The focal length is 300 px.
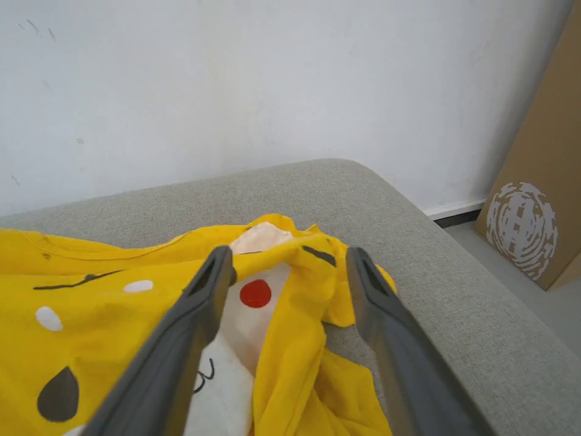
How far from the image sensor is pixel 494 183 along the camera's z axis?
752 millimetres

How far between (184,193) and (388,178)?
0.480 metres

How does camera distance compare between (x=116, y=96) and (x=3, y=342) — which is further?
(x=116, y=96)

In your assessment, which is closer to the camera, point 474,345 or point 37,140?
point 474,345

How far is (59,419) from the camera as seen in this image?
0.523 feet

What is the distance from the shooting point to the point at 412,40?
52.0 cm

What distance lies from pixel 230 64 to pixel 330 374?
45.4cm

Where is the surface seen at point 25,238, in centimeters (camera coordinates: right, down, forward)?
(-21.5, 1.7, 23.6)

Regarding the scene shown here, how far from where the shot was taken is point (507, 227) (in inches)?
29.22

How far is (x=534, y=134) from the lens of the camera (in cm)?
62.3

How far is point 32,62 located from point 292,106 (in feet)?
1.264

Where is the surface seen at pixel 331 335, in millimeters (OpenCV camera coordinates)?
(32, 92, 234)

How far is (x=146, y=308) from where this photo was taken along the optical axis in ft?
0.599

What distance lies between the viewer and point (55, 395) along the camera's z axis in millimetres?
166

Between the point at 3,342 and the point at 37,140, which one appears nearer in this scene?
the point at 3,342

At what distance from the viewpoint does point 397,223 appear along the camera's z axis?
356 mm

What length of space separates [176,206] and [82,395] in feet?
0.810

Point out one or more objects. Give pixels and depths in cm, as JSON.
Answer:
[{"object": "white wall", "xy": [207, 91], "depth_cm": 48.2}]
